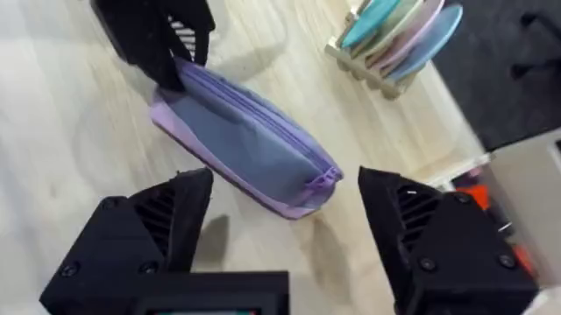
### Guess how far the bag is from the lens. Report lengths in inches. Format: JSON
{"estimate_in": 12.4}

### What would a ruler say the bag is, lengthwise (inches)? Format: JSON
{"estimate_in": 7.2}

